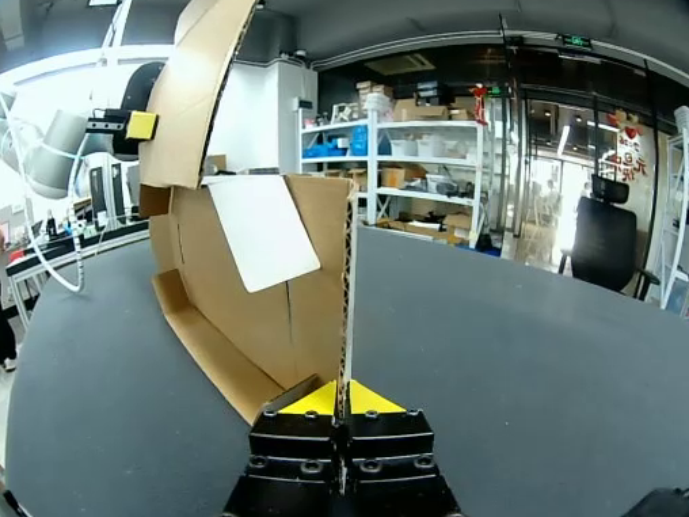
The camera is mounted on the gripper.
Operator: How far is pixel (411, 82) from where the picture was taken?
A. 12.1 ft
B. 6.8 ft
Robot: A
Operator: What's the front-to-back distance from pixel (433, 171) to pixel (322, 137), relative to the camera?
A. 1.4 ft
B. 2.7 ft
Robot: B
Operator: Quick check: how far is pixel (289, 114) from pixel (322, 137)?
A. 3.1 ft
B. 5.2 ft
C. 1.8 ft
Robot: C
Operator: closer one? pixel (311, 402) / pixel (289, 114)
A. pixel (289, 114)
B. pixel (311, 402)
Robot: B
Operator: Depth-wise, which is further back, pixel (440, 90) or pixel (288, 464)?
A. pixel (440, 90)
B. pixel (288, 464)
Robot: A
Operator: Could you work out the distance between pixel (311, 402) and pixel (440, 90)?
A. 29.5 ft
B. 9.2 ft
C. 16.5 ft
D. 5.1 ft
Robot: B
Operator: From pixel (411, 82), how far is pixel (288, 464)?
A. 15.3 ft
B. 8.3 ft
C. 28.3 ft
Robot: A
